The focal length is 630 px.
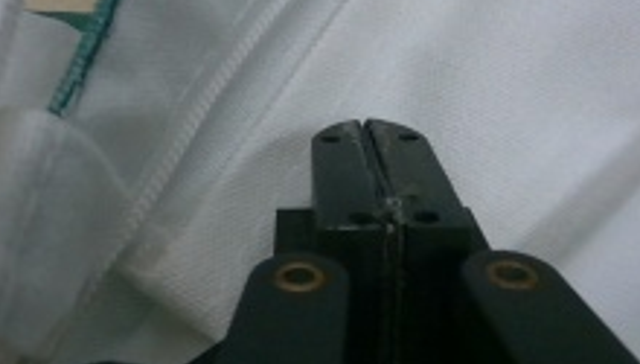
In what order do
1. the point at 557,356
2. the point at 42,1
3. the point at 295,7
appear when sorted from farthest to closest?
the point at 42,1
the point at 295,7
the point at 557,356

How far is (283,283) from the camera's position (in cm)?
7.2

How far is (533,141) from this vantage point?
155 mm

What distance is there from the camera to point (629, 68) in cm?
16.0

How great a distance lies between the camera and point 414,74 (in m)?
0.156

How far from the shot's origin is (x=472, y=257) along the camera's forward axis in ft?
0.247

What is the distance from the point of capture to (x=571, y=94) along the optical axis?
16.1 centimetres

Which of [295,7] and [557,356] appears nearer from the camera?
[557,356]

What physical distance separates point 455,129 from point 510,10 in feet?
0.133

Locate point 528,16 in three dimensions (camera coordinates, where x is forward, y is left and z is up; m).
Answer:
(0.165, -0.055, 0.044)

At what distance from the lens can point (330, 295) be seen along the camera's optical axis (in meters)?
0.068

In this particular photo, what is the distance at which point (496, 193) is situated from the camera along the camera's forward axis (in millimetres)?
146

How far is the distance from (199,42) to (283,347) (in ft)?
0.299

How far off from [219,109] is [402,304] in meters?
0.071

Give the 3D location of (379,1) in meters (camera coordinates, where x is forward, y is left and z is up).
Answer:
(0.163, -0.016, 0.047)

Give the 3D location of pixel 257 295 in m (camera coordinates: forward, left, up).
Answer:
(0.068, 0.007, -0.012)

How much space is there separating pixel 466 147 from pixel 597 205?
0.107ft

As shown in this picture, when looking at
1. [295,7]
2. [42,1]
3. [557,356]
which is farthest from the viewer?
[42,1]

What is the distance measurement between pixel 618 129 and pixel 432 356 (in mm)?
104

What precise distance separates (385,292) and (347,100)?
7.4 cm

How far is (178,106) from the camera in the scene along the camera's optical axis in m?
0.130

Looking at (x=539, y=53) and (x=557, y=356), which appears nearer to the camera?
(x=557, y=356)
